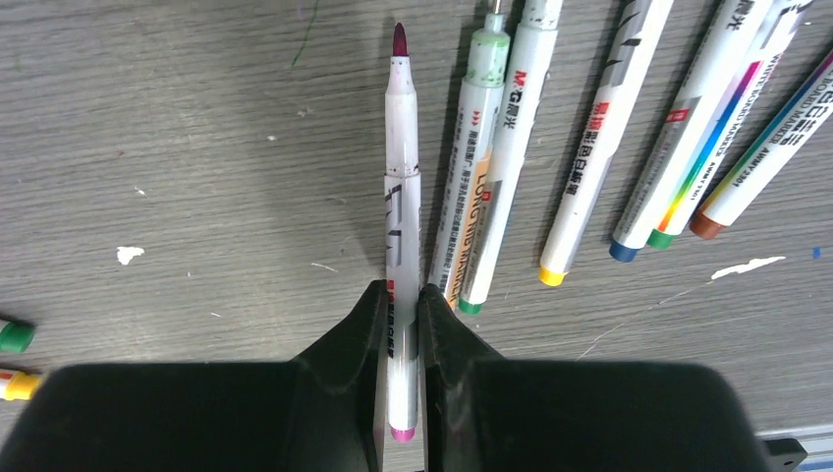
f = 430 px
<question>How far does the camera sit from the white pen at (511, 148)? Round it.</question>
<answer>12 cm</answer>
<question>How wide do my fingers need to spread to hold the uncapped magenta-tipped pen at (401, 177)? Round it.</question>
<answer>1 cm</answer>
